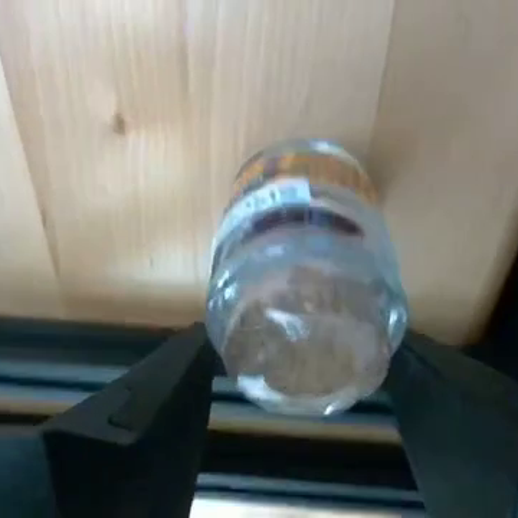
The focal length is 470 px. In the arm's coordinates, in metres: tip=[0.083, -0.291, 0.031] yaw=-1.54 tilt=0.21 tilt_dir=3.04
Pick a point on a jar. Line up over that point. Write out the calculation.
Jar: at (305, 304)
Where the gripper would land: (281, 260)
Offset right in the image ≈ 0.000 m
Offset up in the image ≈ 0.030 m (measured parallel to the ground, though from here the point appears below the landing spot)
Image right, in the arm's axes = (cos(yaw), sin(yaw)) = (cos(-1.54), sin(-1.54)) = (0.031, -1.000)
Image up, in the arm's axes = (-sin(yaw), cos(yaw)) = (1.000, 0.031)
Move = offset right * image right + offset up * image up = 0.000 * (0.031, -1.000) + 0.030 * (1.000, 0.031) = (0.030, 0.001) m
Goal = tip + move = (0.083, -0.291) + (0.030, 0.001) = (0.113, -0.290) m
Length of the move = sqrt(0.030^2 + 0.001^2) = 0.030 m
Lined up before the move (within 0.02 m)? 0.030 >= 0.02, so no
